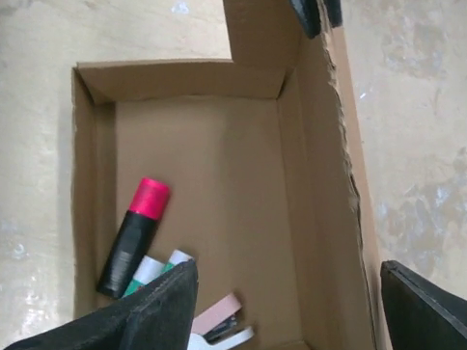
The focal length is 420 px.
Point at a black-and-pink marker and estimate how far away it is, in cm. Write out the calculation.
Location: (144, 215)
Opposite edges: (110, 296), (157, 181)
Apparent size = √((157 − 110)² + (296 − 181)²) = 124 px
Actual size ≈ 10.5 cm
Distance = focal length × actual size / apparent size = 420 × 10.5 / 124 = 35.6 cm
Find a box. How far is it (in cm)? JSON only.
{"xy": [223, 126], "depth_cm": 41.7}
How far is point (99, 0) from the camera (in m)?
0.418
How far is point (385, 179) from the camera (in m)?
0.446
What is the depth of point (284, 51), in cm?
25.7
